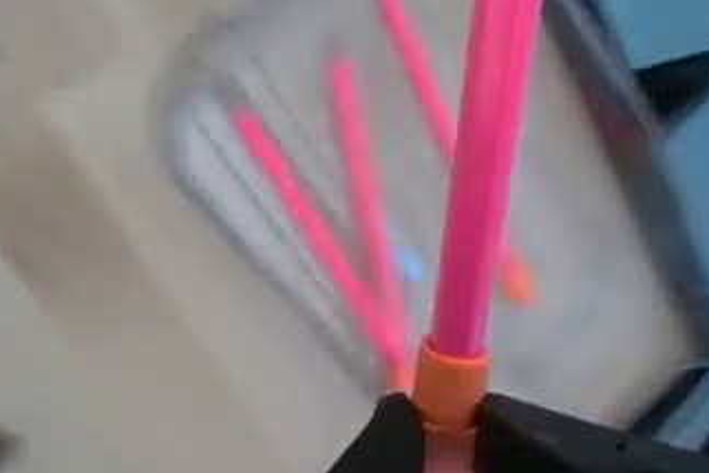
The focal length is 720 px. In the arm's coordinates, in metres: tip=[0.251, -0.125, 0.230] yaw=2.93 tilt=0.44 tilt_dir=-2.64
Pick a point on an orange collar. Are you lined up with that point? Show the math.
Orange collar: at (451, 385)
Spot straight below the gripper: (440, 444)
Gap right in the picture: about -0.002 m
Gap up in the picture: about 0.011 m
Picture right, in the arm's axes = (cos(yaw), sin(yaw)) = (cos(2.93), sin(2.93)) = (-0.978, 0.210)
Picture up, in the arm's axes = (-sin(yaw), cos(yaw)) = (-0.210, -0.978)
Move = gap right * picture right + gap up * picture up = -0.002 * (-0.978, 0.210) + 0.011 * (-0.210, -0.978) = (0.000, -0.011) m
New position = tip + move = (0.251, -0.125) + (0.000, -0.011) = (0.251, -0.136) m
Distance to move = sqrt(0.000^2 + (-0.011)^2) = 0.011 m
Lined up (within 0.02 m)? 0.011 < 0.02, so yes
